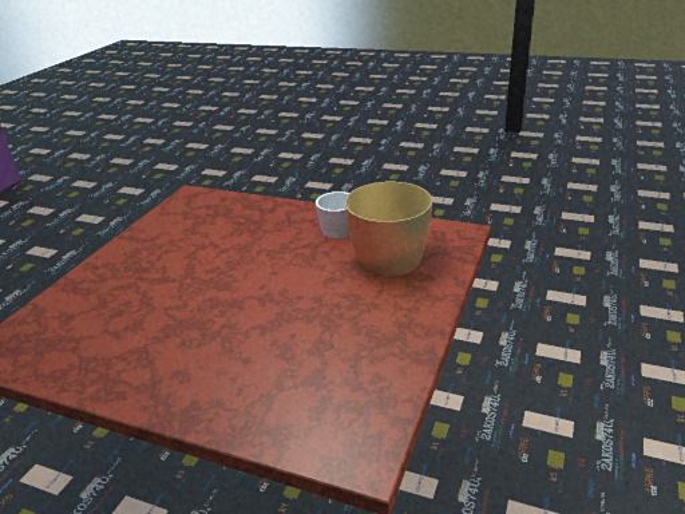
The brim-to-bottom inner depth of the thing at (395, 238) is 12 centimetres.
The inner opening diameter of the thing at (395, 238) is 16 centimetres.
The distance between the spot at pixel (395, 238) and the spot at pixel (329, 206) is 27 centimetres.
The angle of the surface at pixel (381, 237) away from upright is 4°.
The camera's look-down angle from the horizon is 32°.
